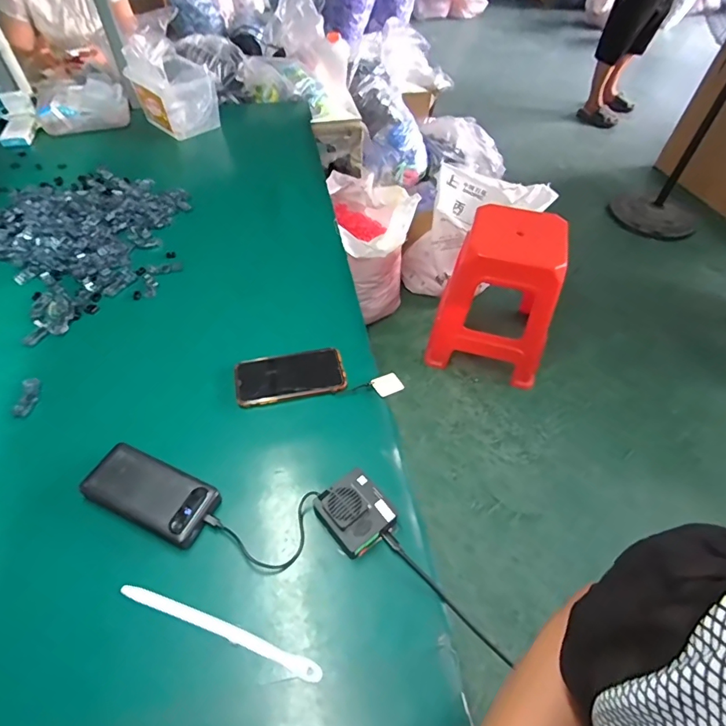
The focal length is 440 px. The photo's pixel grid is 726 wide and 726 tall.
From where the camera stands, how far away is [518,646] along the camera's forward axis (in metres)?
1.107

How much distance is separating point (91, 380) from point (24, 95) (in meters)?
1.050

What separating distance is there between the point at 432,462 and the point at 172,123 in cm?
119.9

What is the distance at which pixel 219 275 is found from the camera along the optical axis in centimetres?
82.1

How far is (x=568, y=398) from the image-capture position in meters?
1.585

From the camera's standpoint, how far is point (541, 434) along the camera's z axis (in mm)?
1485

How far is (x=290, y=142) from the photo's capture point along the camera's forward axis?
1.260 metres

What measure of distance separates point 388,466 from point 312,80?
1.282m

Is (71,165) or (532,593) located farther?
(532,593)

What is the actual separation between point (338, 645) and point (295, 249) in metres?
0.634

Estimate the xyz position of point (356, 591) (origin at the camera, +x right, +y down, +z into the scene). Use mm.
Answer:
(-7, 252, 490)

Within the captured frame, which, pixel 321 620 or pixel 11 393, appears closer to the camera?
pixel 321 620

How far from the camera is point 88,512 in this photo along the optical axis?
0.529 metres

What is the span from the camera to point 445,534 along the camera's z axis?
1.261 m

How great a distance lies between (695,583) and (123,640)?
50.0 centimetres

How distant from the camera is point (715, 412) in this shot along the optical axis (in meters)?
1.559

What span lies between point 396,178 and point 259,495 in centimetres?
172.6

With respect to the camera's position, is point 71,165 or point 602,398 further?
point 602,398

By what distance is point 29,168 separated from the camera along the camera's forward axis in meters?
1.052

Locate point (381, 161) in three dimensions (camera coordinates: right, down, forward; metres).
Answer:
(0.079, -0.845, 1.856)

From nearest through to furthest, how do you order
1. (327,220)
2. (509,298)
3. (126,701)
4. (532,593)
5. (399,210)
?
(126,701), (327,220), (532,593), (399,210), (509,298)

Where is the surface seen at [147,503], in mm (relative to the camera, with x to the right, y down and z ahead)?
(-250, 163, 516)

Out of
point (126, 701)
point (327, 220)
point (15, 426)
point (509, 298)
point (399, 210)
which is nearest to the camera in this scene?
point (126, 701)
